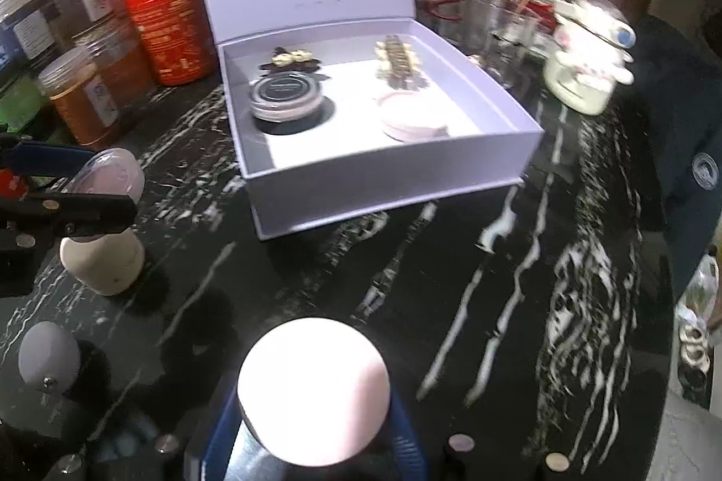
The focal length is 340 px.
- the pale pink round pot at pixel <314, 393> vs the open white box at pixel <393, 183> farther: open white box
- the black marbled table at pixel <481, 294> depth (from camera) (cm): 20.5
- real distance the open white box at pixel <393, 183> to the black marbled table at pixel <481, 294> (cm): 9.5
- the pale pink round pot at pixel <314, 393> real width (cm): 5.0
